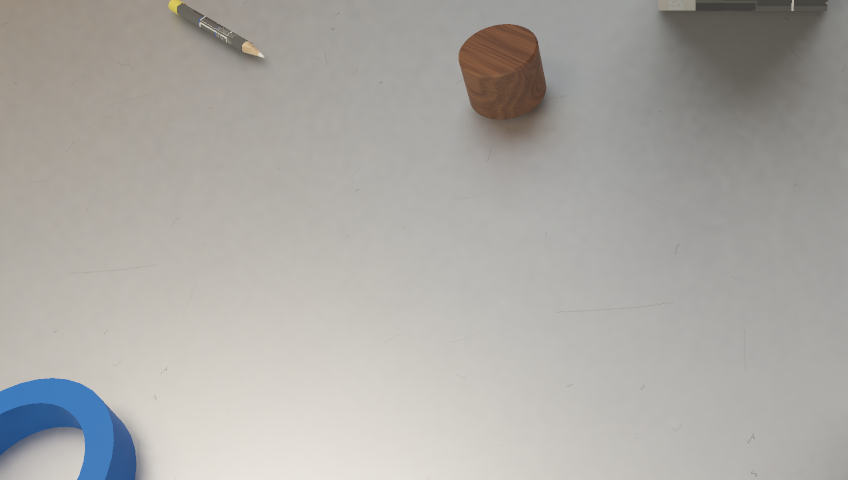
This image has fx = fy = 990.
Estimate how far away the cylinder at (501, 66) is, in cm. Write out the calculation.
Actual size ≈ 5.6 cm
Endpoints: (492, 26), (514, 117)
Size in the image = sqrt((514 - 492)^2 + (117 - 26)^2) = 94 px
Distance = focal length * actual size / size in the image = 990 * 5.6 / 94 = 59.0 cm
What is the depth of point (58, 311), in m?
0.572
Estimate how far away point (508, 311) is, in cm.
49.5
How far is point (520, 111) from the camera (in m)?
0.580
